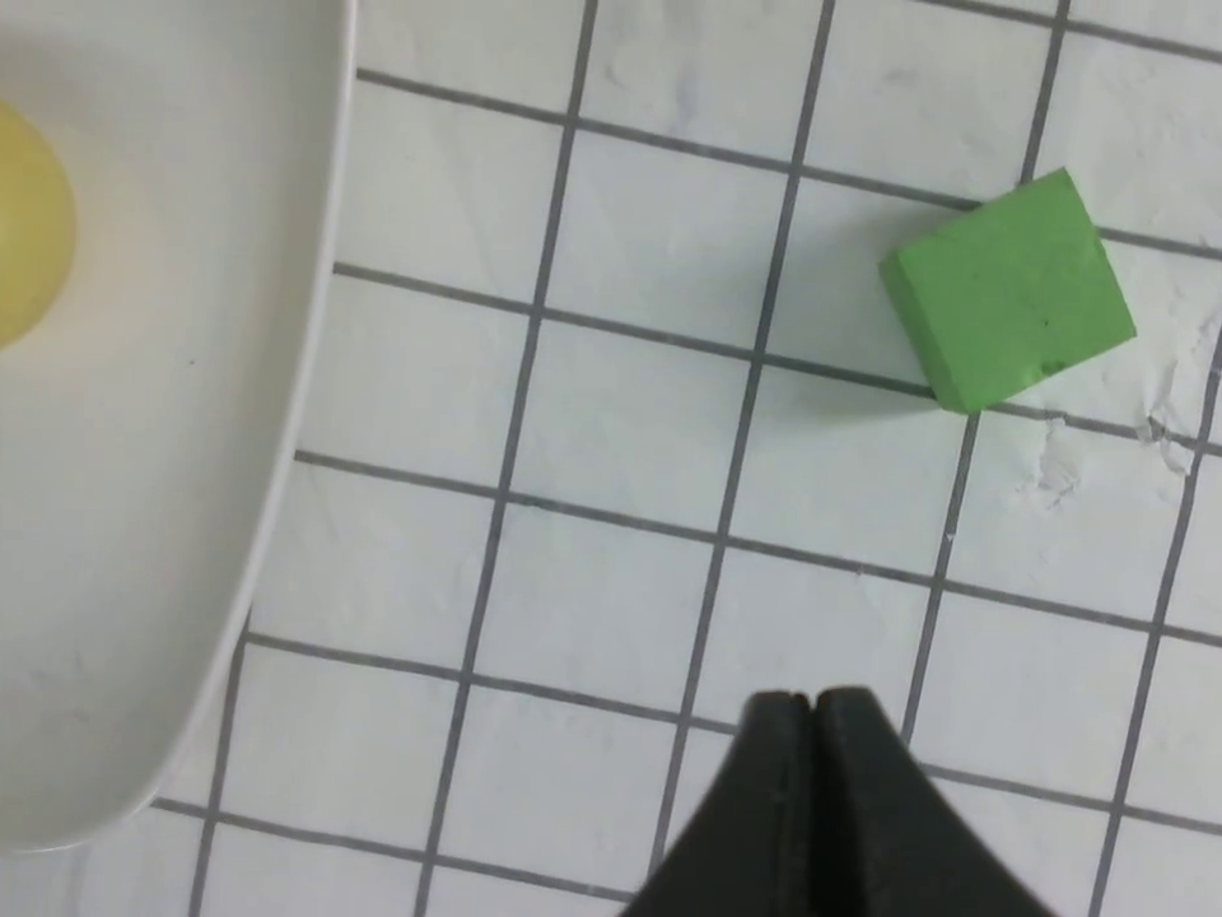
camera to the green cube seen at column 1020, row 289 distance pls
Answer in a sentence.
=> The green cube seen at column 1020, row 289 sits about 21.1 centimetres away.
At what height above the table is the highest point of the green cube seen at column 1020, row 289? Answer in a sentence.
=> It reaches 3.6 centimetres.
